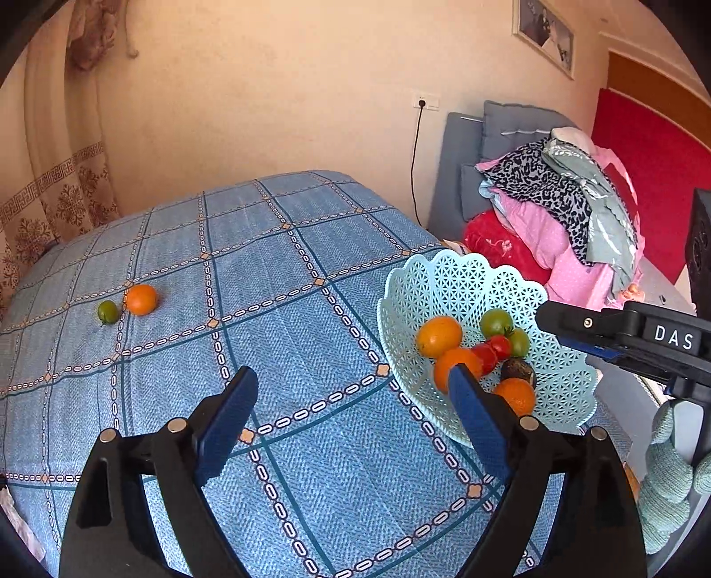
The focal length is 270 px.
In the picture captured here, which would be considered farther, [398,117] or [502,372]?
[398,117]

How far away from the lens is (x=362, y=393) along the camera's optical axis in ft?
0.709

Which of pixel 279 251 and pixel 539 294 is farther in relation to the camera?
pixel 279 251

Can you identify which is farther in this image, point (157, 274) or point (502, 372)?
point (157, 274)

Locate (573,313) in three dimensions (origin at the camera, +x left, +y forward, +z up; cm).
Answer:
(-12.1, 11.3, -1.1)

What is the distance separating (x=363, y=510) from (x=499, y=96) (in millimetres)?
2017

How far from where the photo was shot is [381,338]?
0.578 feet

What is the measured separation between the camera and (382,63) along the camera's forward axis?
3.068 ft

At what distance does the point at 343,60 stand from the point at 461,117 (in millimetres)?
723

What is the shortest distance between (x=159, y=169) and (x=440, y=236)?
158.4 cm

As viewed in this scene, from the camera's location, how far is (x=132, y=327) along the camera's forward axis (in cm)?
23.9

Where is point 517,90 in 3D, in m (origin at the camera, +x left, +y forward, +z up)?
(-1.133, 1.228, 1.394)

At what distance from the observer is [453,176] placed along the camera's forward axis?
54.39 inches

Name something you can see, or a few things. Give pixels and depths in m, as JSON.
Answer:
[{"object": "bedspread", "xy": [276, 284], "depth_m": 0.306}]

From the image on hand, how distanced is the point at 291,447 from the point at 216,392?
8.1 centimetres

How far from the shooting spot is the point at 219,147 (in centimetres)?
92.4

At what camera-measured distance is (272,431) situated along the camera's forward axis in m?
0.187

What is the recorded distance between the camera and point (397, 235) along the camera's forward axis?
390mm
